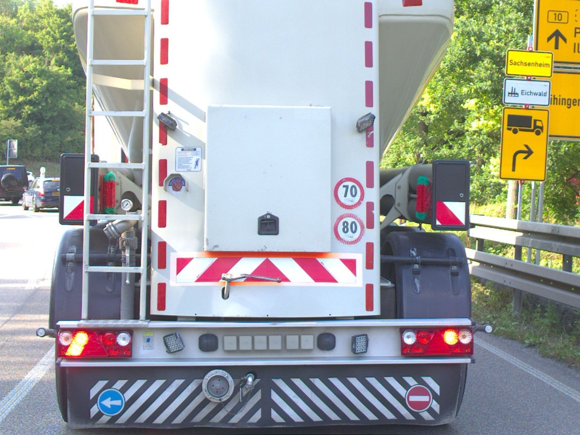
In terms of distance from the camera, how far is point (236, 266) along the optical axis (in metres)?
7.14

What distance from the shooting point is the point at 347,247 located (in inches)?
284

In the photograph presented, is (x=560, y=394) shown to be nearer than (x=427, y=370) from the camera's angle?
No

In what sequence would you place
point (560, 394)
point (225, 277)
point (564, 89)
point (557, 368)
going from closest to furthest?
point (225, 277) < point (560, 394) < point (557, 368) < point (564, 89)

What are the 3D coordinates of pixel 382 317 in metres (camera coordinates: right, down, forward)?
(0.54, 0.58, 7.23)

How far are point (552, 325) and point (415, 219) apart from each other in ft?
14.7

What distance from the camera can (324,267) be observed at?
7.17 metres

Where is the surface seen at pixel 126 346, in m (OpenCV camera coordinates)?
(-0.93, 0.73, 7.10)

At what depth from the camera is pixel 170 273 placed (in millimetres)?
7193

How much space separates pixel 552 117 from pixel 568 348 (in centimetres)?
479

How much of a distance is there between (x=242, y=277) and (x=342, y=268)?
58 centimetres

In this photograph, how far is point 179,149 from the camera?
7.36m

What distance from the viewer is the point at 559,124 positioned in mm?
17467

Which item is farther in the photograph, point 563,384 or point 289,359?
point 563,384

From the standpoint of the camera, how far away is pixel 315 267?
282 inches

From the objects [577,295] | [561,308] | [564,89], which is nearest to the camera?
[577,295]

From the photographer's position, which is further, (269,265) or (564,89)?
(564,89)

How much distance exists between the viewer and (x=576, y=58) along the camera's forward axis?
1751 centimetres

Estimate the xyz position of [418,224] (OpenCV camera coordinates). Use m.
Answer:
(0.88, 0.05, 8.47)

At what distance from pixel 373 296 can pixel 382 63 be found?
54.8 inches

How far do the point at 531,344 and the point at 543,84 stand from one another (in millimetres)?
4285

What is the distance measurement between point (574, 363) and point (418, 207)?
117 inches

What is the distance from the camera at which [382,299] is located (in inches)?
285
